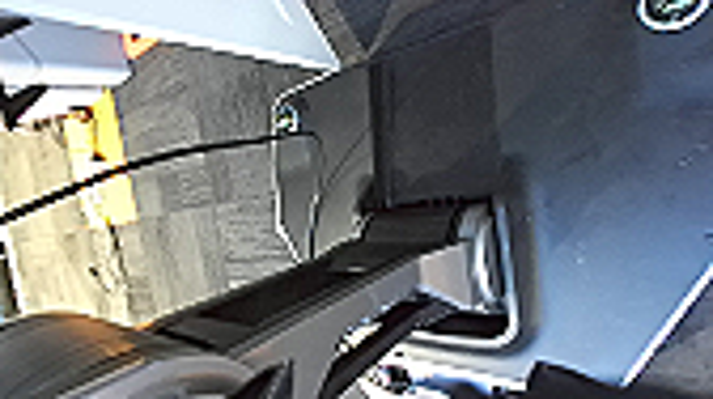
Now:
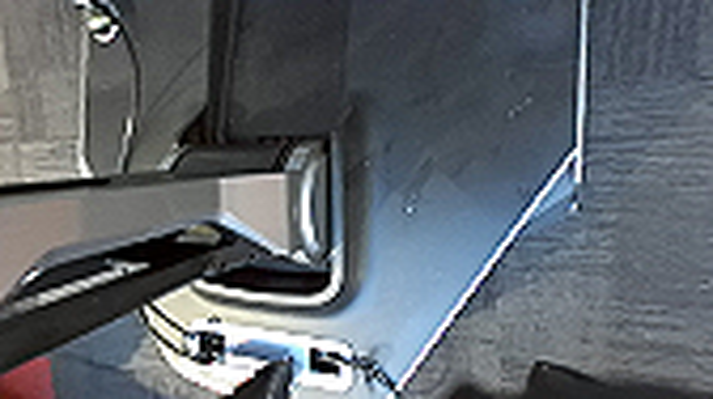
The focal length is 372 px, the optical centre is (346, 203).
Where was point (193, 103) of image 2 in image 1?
[363, 176]
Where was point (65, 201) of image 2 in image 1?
[353, 301]
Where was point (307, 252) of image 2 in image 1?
[486, 304]
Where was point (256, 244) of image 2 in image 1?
[447, 303]
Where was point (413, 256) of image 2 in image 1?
[589, 302]
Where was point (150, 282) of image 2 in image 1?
[389, 343]
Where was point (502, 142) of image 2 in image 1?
[677, 189]
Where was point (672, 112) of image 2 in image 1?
out of view
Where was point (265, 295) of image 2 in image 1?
[448, 337]
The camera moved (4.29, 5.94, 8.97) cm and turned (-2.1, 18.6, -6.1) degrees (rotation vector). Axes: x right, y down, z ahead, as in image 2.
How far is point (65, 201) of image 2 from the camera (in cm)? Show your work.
In image 1: (353, 301)
Lens distortion: small
Without the rotation = (353, 301) rotated by (2.1, -18.6, 6.1) degrees = (219, 285)
Shift in x = 219 - 65 = 154 px
Pixels from centre = 219 - 346 = -127 px
Depth = (focal length × move right - pixels from centre × move ahead) / shift = (372 × 4.29 - (-127) × 8.97) / 154 = (1595.88 - (-1139.19)) / 154 = 2735.07 / 154 = 17.8 cm
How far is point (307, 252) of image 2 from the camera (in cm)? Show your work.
In image 1: (486, 304)
Lens distortion: small
Without the rotation = (486, 304) rotated by (2.1, -18.6, 6.1) degrees = (349, 291)
Shift in x = 349 - 307 = 42 px
Pixels from centre = 349 - 346 = 3 px
Depth = (focal length × move right - pixels from centre × move ahead) / shift = (372 × 4.29 - 3 × 8.97) / 42 = (1595.88 - 26.91) / 42 = 1568.97 / 42 = 37.4 cm
